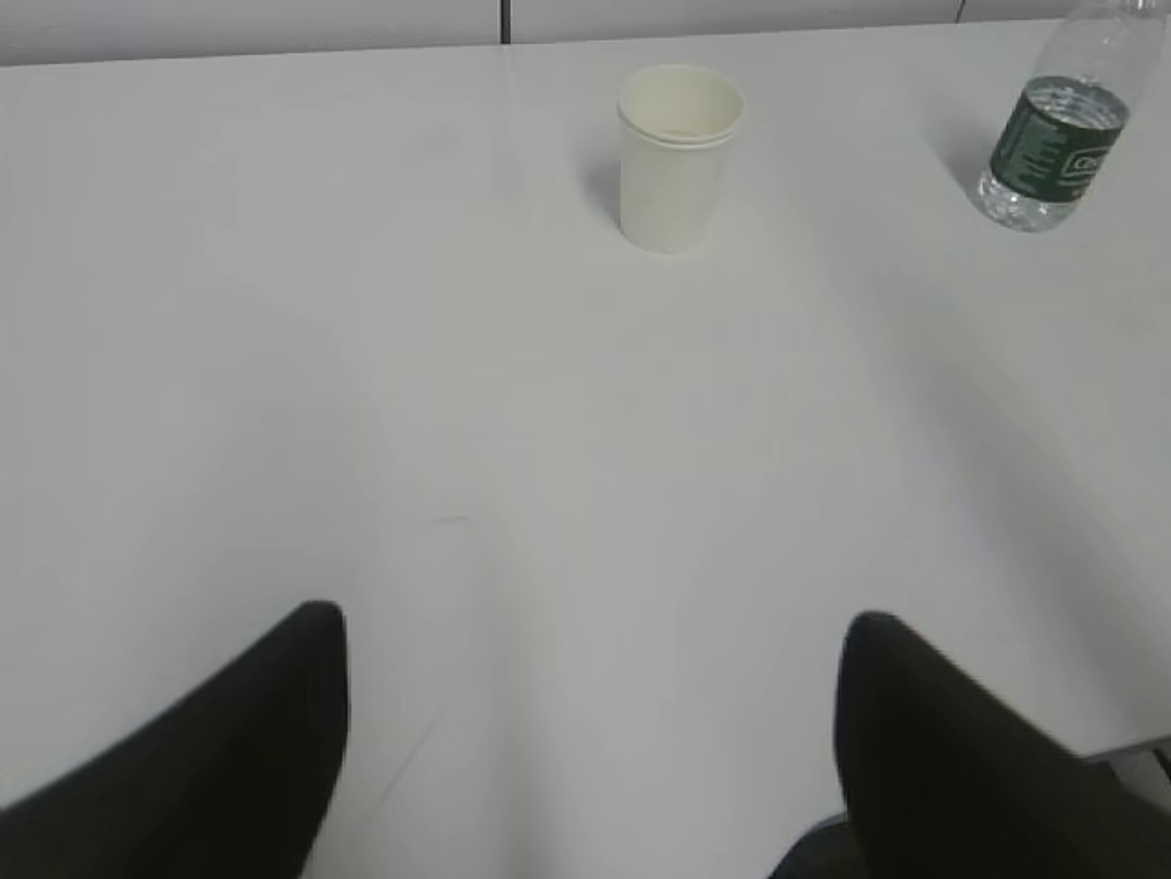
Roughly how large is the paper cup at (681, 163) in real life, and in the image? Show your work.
Actual size: about 10.1 cm
Edge pixels: (681, 66), (681, 249)
Size in pixels = 249 - 66 = 183 px
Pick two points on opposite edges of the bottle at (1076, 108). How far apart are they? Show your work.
Actual size: about 5.7 cm
Edge pixels: (1027, 84), (1120, 130)
Size in pixels = sqrt((1120 - 1027)^2 + (130 - 84)^2) = 104 px
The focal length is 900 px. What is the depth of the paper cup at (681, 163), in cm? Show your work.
Depth = focal length * actual size / size in pixels = 900 * 10.1 / 183 = 49.7 cm
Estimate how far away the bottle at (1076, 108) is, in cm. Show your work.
Depth = focal length * actual size / size in pixels = 900 * 5.7 / 104 = 49.3 cm
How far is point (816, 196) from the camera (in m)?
0.58
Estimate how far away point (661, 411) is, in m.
0.45
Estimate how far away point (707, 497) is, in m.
0.42
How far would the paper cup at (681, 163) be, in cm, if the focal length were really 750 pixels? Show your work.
Depth = focal length * actual size / size in pixels = 750 * 10.1 / 183 = 41.4 cm
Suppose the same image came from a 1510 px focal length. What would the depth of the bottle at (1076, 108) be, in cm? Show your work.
Depth = focal length * actual size / size in pixels = 1510 * 5.7 / 104 = 82.8 cm
